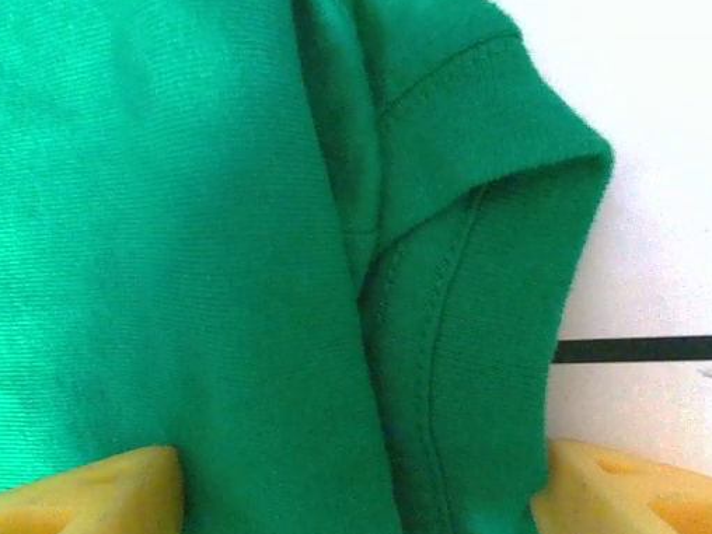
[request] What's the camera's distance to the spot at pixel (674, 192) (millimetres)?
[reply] 87 millimetres
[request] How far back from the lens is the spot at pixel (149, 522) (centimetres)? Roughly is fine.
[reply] 8 centimetres
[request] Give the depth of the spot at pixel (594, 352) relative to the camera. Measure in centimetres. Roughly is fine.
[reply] 9 centimetres
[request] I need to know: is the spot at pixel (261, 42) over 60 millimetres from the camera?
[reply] Yes
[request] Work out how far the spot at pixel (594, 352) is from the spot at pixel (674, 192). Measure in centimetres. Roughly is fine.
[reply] 3 centimetres
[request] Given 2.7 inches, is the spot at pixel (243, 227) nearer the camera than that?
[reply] No
